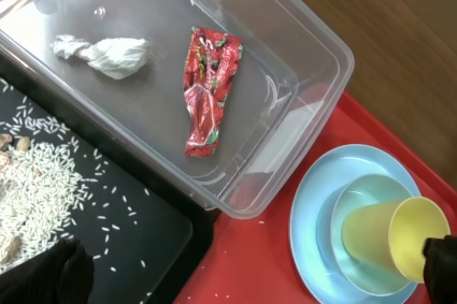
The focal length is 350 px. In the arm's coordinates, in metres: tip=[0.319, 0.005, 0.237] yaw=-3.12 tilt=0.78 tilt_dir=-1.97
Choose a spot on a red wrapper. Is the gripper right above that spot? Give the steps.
Red wrapper: pixel (213, 57)
Where the gripper would land: (155, 230)
Gap right in the image: about 0.043 m
Gap up in the image: about 0.173 m
Image right, in the arm's axes = (cos(yaw), sin(yaw)) = (cos(-3.12), sin(-3.12)) = (-1.000, -0.022)
Image up, in the arm's axes = (-sin(yaw), cos(yaw)) = (0.022, -1.000)
Move = gap right * image right + gap up * image up = 0.043 * (-1.000, -0.022) + 0.173 * (0.022, -1.000) = (-0.039, -0.174) m
Goal = tip + move = (0.319, 0.005) + (-0.039, -0.174) = (0.280, -0.169) m
Distance to move = sqrt((-0.039)^2 + (-0.174)^2) = 0.178 m
Lined up (within 0.02 m)? 0.178 >= 0.02, so no
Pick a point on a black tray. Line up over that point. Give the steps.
Black tray: pixel (168, 240)
Where the gripper would land: (155, 230)
Gap right in the image: about 0.011 m
Gap up in the image: about -0.008 m
Image right, in the arm's axes = (cos(yaw), sin(yaw)) = (cos(-3.12), sin(-3.12)) = (-1.000, -0.022)
Image up, in the arm's axes = (-sin(yaw), cos(yaw)) = (0.022, -1.000)
Move = gap right * image right + gap up * image up = 0.011 * (-1.000, -0.022) + (-0.008) * (0.022, -1.000) = (-0.011, 0.008) m
Goal = tip + move = (0.319, 0.005) + (-0.011, 0.008) = (0.308, 0.013) m
Distance to move = sqrt((-0.011)^2 + 0.008^2) = 0.014 m
Lined up before moving (within 0.02 m)? 0.014 < 0.02, so yes
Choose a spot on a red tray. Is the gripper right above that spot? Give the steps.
Red tray: pixel (244, 290)
Where the gripper would land: (155, 230)
Gap right in the image: about 0.087 m
Gap up in the image: about -0.056 m
Image right, in the arm's axes = (cos(yaw), sin(yaw)) = (cos(-3.12), sin(-3.12)) = (-1.000, -0.022)
Image up, in the arm's axes = (-sin(yaw), cos(yaw)) = (0.022, -1.000)
Move = gap right * image right + gap up * image up = 0.087 * (-1.000, -0.022) + (-0.056) * (0.022, -1.000) = (-0.088, 0.054) m
Goal = tip + move = (0.319, 0.005) + (-0.088, 0.054) = (0.231, 0.059) m
Distance to move = sqrt((-0.088)^2 + 0.054^2) = 0.103 m
Lined up (within 0.02 m)? 0.103 >= 0.02, so no
